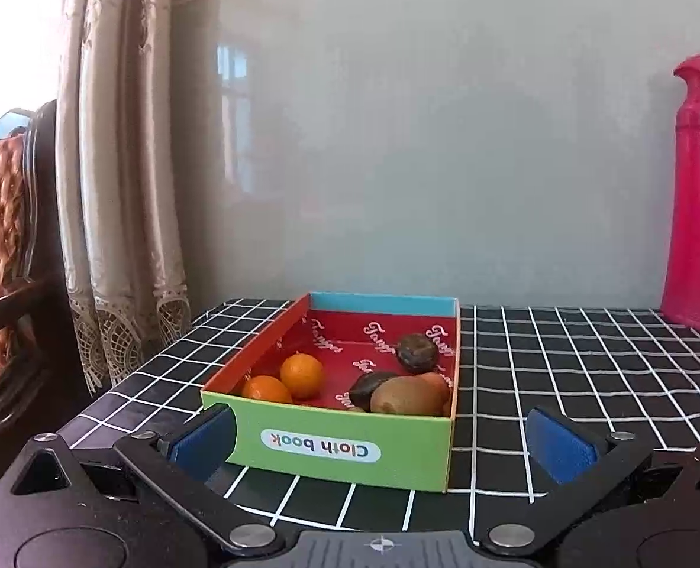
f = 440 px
closer: point (651, 381) or point (516, 534): point (516, 534)
est. distance point (516, 534) to point (358, 477) (cm): 22.6
extra camera distance point (170, 266) compared to point (603, 380) (cm): 29.6
nearest pick (point (245, 428), point (415, 153)): point (245, 428)
depth reading for point (358, 477) (cm): 26.6
est. distance point (603, 380) to point (651, 381) (cm): 5.3
point (415, 153) distance from point (245, 428) (cm): 47.5
